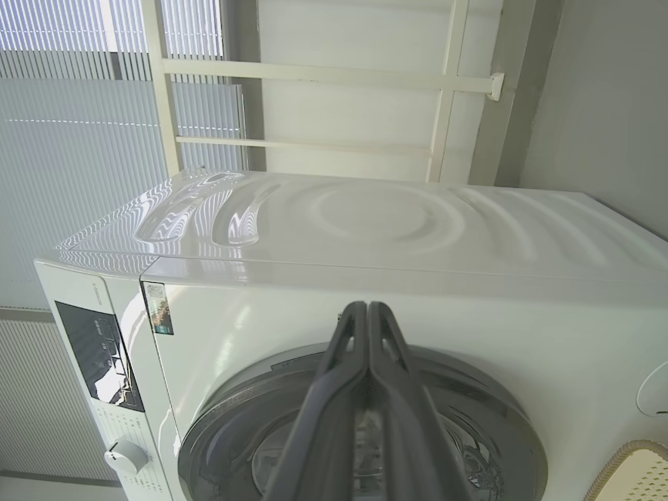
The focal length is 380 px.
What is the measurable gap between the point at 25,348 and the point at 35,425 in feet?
1.520

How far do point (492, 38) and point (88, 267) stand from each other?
1.116 meters

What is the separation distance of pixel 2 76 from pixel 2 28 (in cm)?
13.5

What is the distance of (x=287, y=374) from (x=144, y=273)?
0.584ft

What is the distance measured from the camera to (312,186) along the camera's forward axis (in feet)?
2.100

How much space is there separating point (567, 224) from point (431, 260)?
251 mm

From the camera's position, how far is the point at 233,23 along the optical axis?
1.049 meters

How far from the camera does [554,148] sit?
0.870m

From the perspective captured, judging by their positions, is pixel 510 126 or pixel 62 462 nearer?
pixel 510 126

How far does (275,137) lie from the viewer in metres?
1.143

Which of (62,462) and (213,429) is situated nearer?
(213,429)

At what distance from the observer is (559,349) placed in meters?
0.374

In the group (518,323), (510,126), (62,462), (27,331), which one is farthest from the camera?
(62,462)

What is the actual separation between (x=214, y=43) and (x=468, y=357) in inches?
41.79

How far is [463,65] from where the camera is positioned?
1.060 m

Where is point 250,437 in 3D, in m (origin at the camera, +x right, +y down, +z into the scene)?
(-0.092, 0.210, 0.430)

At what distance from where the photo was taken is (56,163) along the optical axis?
1251 mm

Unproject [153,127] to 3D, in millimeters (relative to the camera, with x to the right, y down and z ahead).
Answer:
(-545, -373, 1182)

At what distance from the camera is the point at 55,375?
1.648 meters

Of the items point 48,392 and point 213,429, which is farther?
point 48,392

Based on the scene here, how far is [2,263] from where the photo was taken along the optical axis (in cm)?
142.9

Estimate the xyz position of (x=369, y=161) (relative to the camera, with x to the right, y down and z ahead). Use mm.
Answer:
(111, -269, 1150)

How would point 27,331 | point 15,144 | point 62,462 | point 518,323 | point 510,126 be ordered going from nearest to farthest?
point 518,323
point 510,126
point 15,144
point 27,331
point 62,462
